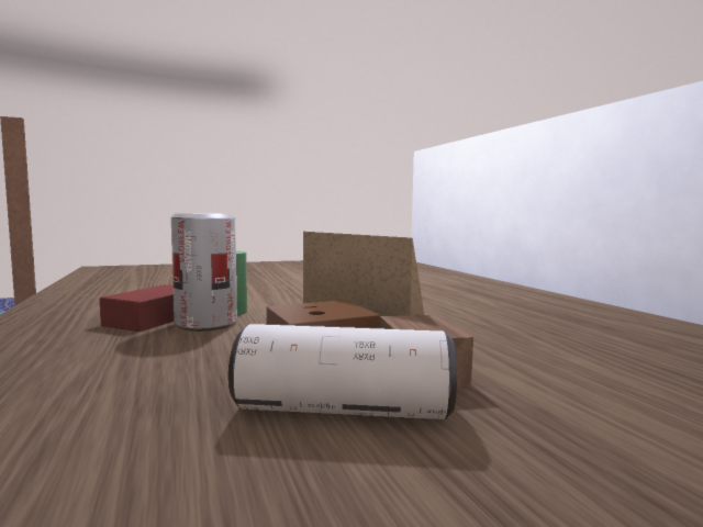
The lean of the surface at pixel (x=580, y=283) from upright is 0°.
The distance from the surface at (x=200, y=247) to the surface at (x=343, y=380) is 256 millimeters.
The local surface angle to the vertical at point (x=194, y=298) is 0°.
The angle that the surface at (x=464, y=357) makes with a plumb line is 0°.
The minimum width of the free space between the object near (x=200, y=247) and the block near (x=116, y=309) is 7 millimeters.
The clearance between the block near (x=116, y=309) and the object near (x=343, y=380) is 205 millimeters.
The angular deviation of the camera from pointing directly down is 83°.
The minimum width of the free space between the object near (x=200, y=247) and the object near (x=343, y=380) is 166 millimeters.
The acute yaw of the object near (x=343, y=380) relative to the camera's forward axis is 85°.
